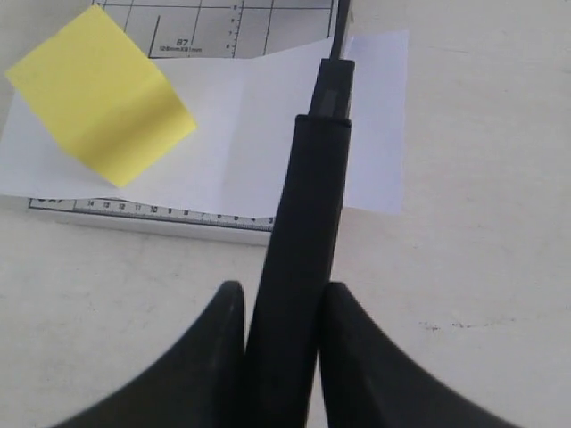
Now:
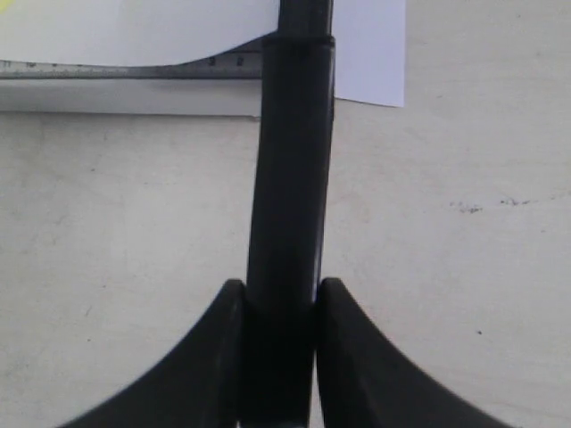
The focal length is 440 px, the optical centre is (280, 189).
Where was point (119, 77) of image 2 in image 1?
[211, 225]
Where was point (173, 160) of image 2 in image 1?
[232, 274]
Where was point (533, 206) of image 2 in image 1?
[473, 329]
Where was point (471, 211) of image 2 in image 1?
[433, 329]
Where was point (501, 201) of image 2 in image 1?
[452, 324]
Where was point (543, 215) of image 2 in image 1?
[480, 336]
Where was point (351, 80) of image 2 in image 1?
[357, 230]
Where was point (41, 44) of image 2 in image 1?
[163, 198]
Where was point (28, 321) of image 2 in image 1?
[119, 383]
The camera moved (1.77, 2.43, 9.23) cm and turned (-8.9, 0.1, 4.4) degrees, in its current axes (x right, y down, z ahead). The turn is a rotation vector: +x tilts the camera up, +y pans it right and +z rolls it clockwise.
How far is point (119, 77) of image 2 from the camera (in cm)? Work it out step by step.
Same point in image 1: (211, 225)
Lens distortion: small
Corrected for the turn = (211, 225) rotated by (8.9, -0.1, -4.4) degrees = (211, 162)
Parallax in x = 211 - 119 = 92 px
Pixels from centre = 211 - 280 = -69 px
Depth = (focal length * move right - pixels from centre * move ahead) / parallax = (440 * 1.77 - (-69) * 9.23) / 92 = (778.8 - (-636.87)) / 92 = 1415.67 / 92 = 15.4 cm
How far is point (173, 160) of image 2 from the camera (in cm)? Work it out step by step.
Same point in image 1: (232, 274)
Lens distortion: small
Corrected for the turn = (232, 274) rotated by (8.9, -0.1, -4.4) degrees = (236, 208)
Parallax in x = 236 - 173 = 63 px
Pixels from centre = 236 - 280 = -44 px
Depth = (focal length * move right - pixels from centre * move ahead) / parallax = (440 * 1.77 - (-44) * 9.23) / 63 = (778.8 - (-406.12)) / 63 = 1184.92 / 63 = 18.8 cm
